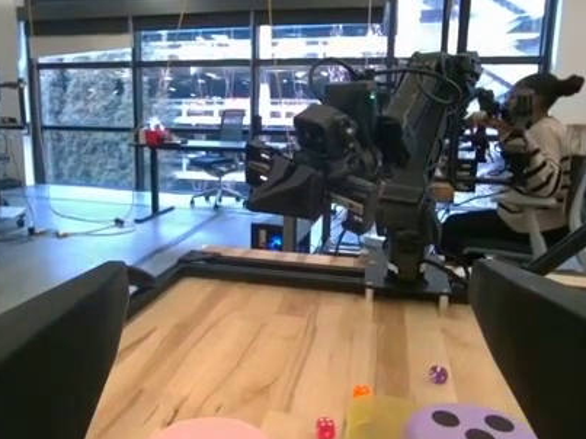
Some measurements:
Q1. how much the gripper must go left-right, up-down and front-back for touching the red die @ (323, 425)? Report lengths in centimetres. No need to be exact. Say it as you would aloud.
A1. right by four centimetres; down by twenty-seven centimetres; forward by twenty-two centimetres

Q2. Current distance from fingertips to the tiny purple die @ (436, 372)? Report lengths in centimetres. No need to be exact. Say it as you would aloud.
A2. forty-five centimetres

